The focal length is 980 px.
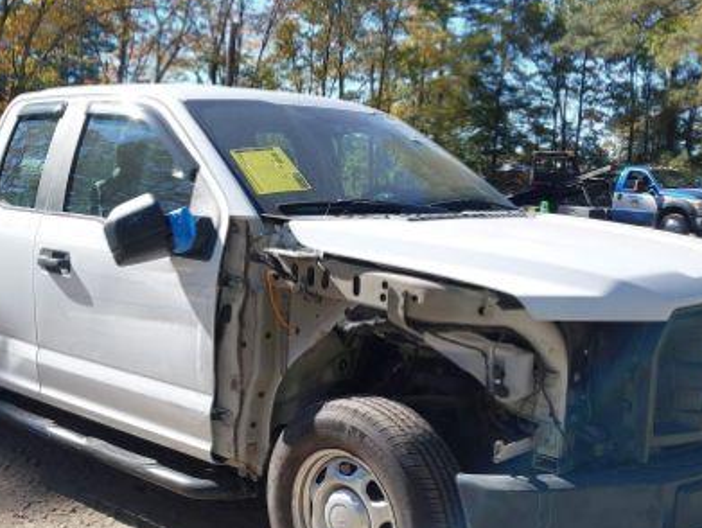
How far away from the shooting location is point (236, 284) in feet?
12.0

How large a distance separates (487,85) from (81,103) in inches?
1738

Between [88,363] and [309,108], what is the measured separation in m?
1.57

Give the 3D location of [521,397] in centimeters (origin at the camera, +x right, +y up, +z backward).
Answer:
(52, -41, -303)

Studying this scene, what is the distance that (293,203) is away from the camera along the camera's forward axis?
3853mm

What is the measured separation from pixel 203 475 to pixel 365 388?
4.06ft

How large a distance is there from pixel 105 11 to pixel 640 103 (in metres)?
36.4

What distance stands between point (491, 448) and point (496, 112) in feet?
150

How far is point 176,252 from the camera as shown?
3.77m

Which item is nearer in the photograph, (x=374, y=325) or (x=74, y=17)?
(x=374, y=325)

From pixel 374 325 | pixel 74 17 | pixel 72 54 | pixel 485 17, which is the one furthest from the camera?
pixel 485 17

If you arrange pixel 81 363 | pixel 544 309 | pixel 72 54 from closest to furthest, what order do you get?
pixel 544 309
pixel 81 363
pixel 72 54

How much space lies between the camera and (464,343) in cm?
315

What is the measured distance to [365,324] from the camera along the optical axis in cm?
338

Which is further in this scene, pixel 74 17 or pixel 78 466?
pixel 74 17

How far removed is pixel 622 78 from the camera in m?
53.2

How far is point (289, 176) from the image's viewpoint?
4007 mm

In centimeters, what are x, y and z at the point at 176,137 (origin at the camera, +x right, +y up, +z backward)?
(-72, 52, -410)

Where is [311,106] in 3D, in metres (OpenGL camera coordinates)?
(-0.19, 0.74, -4.73)

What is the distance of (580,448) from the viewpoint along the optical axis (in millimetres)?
3042

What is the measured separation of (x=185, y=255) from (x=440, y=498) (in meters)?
1.40

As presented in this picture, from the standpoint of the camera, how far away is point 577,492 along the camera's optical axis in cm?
291

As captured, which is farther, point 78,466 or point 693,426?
point 78,466
